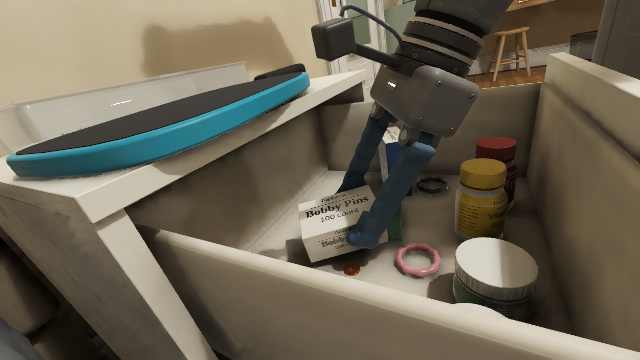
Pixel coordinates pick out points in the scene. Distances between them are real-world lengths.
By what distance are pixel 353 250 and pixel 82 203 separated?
0.764ft

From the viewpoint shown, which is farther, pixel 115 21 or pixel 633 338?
pixel 115 21

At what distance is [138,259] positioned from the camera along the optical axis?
14.9 centimetres

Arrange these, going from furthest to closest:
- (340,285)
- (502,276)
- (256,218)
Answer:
1. (256,218)
2. (502,276)
3. (340,285)

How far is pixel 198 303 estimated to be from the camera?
7.68 inches

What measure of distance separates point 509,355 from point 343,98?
0.43 m

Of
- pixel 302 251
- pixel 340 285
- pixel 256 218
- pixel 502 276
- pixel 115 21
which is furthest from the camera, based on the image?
pixel 115 21

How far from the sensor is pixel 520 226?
288mm

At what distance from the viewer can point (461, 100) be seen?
18.9cm

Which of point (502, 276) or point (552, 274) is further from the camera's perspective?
point (552, 274)

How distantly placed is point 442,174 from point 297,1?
97.9cm

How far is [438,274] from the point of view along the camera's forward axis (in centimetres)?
25.3

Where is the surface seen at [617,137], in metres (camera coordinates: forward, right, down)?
(0.161, 0.187, -0.027)

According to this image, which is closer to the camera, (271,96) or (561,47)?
(271,96)

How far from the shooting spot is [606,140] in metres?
0.16

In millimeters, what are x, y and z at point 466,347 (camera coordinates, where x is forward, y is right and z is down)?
(85, 49, 56)

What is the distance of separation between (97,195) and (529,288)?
27.1 centimetres

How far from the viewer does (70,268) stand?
0.23 meters

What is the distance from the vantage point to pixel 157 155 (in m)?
0.15

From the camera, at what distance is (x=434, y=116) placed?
193 millimetres

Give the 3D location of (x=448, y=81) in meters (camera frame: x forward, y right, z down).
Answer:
(0.181, 0.090, -0.069)

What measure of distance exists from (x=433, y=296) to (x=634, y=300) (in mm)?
129

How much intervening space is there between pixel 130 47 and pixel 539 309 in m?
0.77
